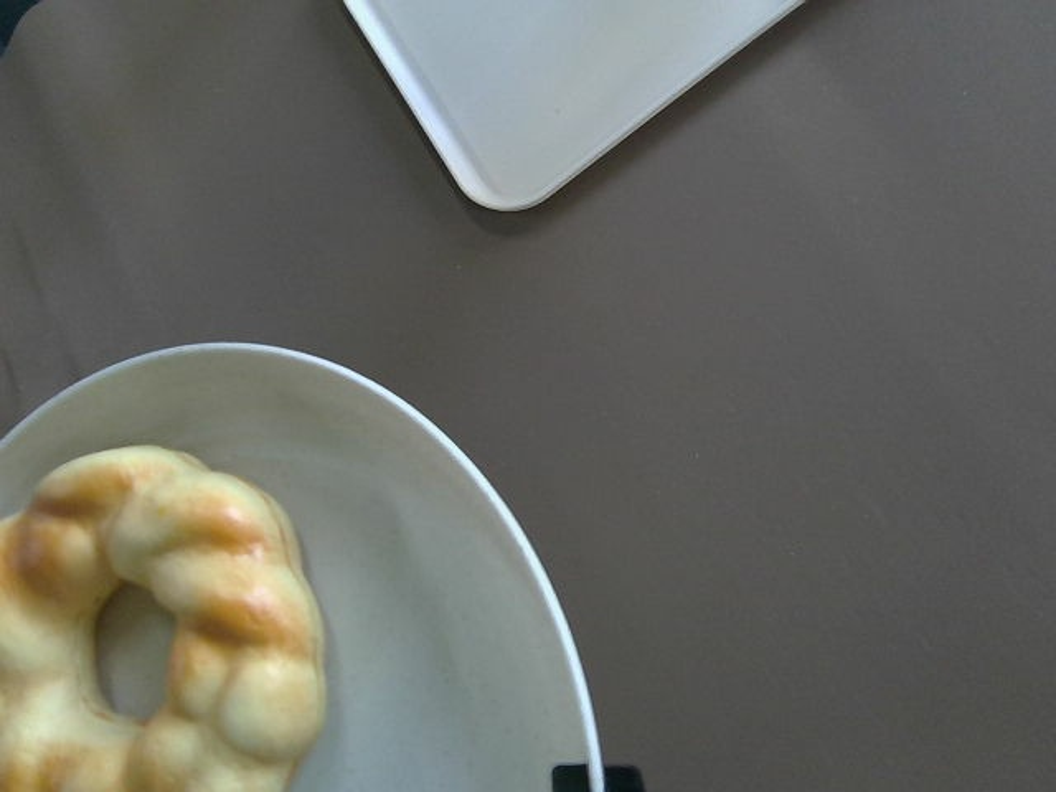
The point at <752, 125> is 0 in above the table.
